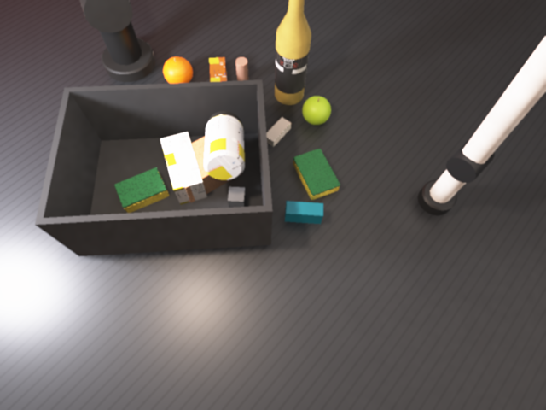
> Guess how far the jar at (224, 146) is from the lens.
Looking through the camera, the jar at (224, 146) is about 71.2 cm away.
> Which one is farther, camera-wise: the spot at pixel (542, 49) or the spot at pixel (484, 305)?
Comparing how far the spot at pixel (542, 49) and the spot at pixel (484, 305) are from the camera, the farther is the spot at pixel (484, 305).
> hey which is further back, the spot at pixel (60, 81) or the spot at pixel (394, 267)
Of the pair the spot at pixel (60, 81) and the spot at pixel (394, 267), the one farther out is the spot at pixel (60, 81).
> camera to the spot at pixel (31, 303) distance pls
The spot at pixel (31, 303) lies at roughly 75.1 cm from the camera.
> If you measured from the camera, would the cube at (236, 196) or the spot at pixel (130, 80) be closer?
Measured from the camera, the closer of the cube at (236, 196) and the spot at pixel (130, 80) is the cube at (236, 196).
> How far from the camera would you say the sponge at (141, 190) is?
The image puts the sponge at (141, 190) at a depth of 82.2 cm.
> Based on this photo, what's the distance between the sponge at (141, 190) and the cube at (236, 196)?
In the real scene, the sponge at (141, 190) and the cube at (236, 196) are separated by 20.6 cm, point to point.
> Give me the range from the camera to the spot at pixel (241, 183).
The distance from the camera to the spot at pixel (241, 183) comes out to 87.4 cm.
